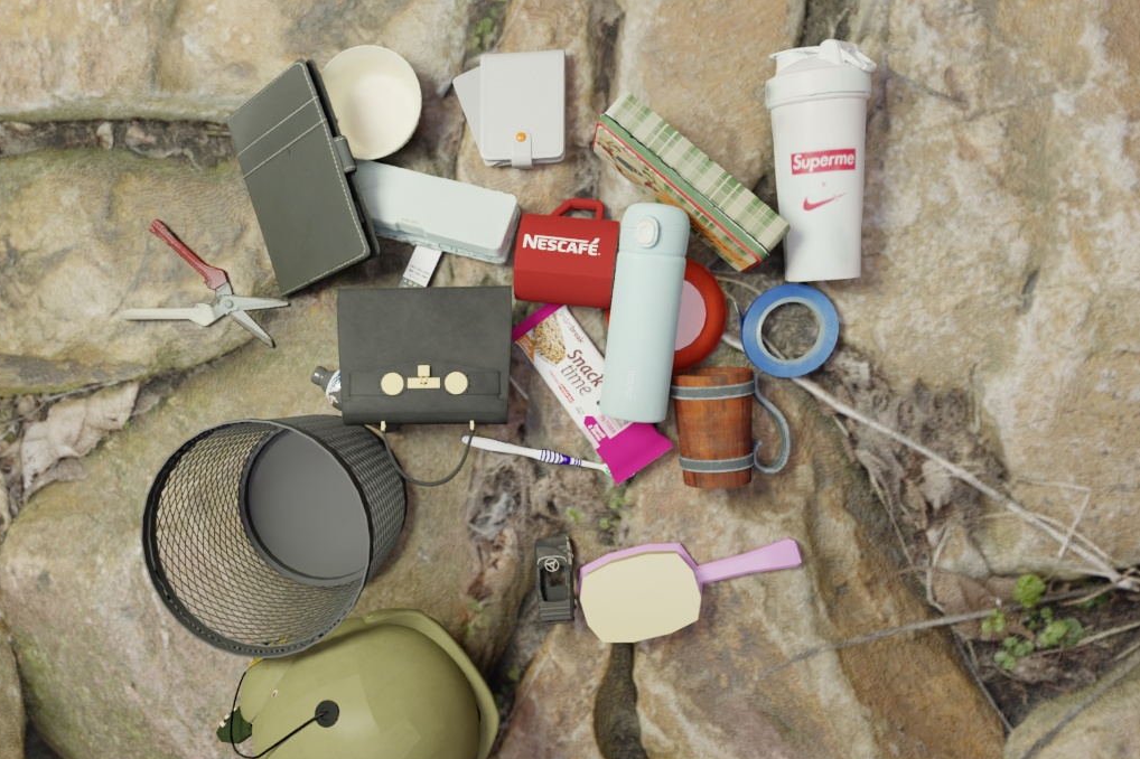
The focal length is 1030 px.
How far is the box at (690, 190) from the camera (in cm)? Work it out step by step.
Edge pixels: (603, 114), (770, 252)
Real size parallel to the image plane ≈ 21.0 cm
Apparent size = sqrt((770 - 603)^2 + (252 - 114)^2) = 217 px
Distance = focal length * real size / apparent size = 1030 * 21.0 / 217 = 99.7 cm
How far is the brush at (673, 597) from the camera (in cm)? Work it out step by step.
Edge pixels: (580, 609), (801, 553)
Real size parallel to the image plane ≈ 23.4 cm
Apparent size = sqrt((801 - 580)^2 + (609 - 553)^2) = 228 px
Distance = focal length * real size / apparent size = 1030 * 23.4 / 228 = 105.7 cm
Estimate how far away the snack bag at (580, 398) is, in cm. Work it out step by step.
Edge pixels: (532, 313), (647, 466)
Real size parallel to the image plane ≈ 19.8 cm
Apparent size = sqrt((647 - 532)^2 + (466 - 313)^2) = 191 px
Distance = focal length * real size / apparent size = 1030 * 19.8 / 191 = 106.8 cm
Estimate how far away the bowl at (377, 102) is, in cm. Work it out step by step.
Edge pixels: (357, 46), (394, 153)
Real size parallel to the image plane ≈ 11.9 cm
Apparent size = sqrt((394 - 357)^2 + (153 - 46)^2) = 113 px
Distance = focal length * real size / apparent size = 1030 * 11.9 / 113 = 108.5 cm
